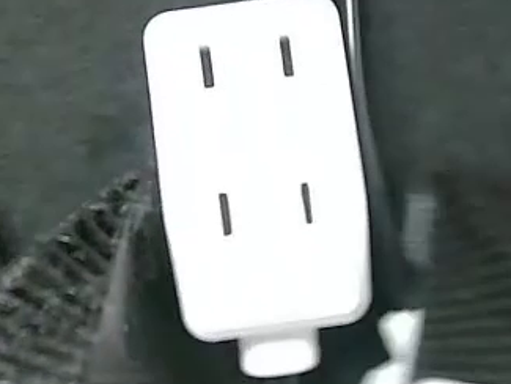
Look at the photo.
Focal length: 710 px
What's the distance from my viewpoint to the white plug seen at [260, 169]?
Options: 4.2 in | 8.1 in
4.2 in
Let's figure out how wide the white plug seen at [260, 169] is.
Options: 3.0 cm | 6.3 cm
3.0 cm
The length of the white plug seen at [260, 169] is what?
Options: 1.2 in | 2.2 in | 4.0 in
2.2 in
